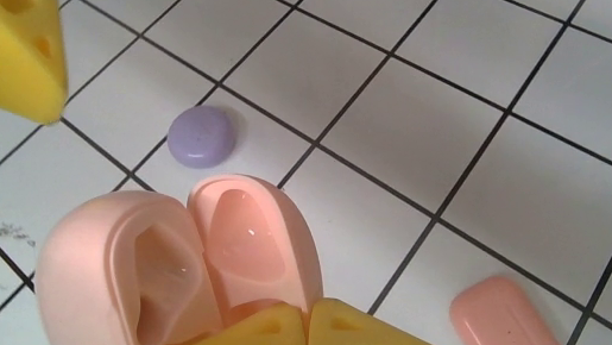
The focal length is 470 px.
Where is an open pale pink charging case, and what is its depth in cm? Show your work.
Location: (172, 264)
Edge pixels: (45, 328), (297, 210)
Span in the image = √((297 - 45)² + (328 - 210)²) = 278 px
True span ≈ 5.1 cm
Depth = focal length · true span / span in the image = 470 · 5.1 / 278 = 8.6 cm
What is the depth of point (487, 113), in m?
0.340
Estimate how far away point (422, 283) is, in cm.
28.9
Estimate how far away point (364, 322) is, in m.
0.080
